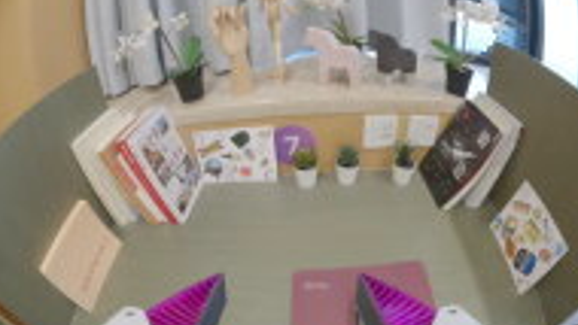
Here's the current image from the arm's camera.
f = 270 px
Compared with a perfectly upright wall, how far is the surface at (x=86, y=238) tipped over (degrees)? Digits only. 10
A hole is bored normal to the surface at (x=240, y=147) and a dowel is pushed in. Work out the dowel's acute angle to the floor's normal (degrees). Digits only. 79
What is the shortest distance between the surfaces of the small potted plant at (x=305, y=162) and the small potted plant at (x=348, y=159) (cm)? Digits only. 4.3
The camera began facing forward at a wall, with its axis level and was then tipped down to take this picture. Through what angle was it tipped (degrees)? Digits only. 35
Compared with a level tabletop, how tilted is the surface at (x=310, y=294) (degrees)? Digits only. 0
